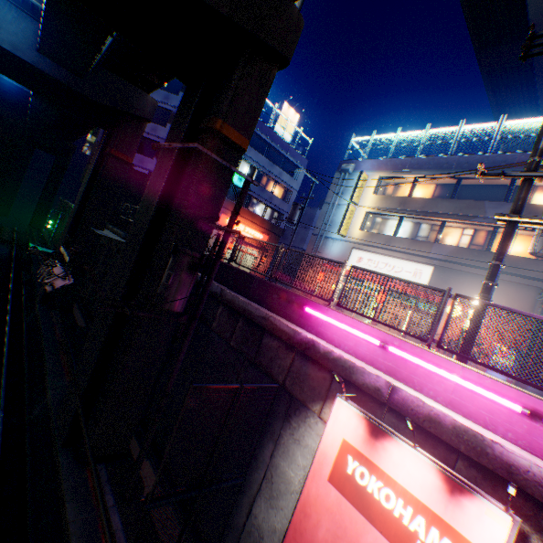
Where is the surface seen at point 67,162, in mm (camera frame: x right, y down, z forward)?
(-34130, -18328, 47928)

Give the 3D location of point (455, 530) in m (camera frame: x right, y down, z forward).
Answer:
(2.41, 3.39, 3.96)

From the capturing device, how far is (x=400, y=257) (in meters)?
20.1

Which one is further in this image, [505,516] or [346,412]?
[346,412]

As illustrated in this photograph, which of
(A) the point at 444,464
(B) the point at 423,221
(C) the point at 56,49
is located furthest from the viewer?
(B) the point at 423,221

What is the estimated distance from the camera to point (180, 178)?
925 cm

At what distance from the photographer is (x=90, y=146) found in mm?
60934

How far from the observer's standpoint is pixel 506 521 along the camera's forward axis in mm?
3663

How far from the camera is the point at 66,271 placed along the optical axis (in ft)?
19.8

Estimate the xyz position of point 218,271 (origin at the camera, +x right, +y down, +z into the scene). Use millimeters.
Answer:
(-2007, -40, 11119)

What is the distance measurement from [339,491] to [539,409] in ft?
11.0

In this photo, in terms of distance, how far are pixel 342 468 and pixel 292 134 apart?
37719 millimetres

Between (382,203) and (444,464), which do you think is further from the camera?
(382,203)

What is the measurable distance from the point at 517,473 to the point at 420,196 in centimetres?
2050

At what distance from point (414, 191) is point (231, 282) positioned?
17.7 meters

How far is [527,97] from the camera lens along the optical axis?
2816cm

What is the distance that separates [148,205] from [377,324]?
59.8 ft

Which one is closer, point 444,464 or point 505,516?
point 505,516

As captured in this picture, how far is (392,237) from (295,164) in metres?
18.4

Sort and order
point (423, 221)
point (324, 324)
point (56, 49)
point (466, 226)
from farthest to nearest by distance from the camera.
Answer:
point (423, 221)
point (466, 226)
point (56, 49)
point (324, 324)

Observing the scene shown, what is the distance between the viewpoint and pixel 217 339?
9.56 metres

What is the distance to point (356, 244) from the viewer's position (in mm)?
22679

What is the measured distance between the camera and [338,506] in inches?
198
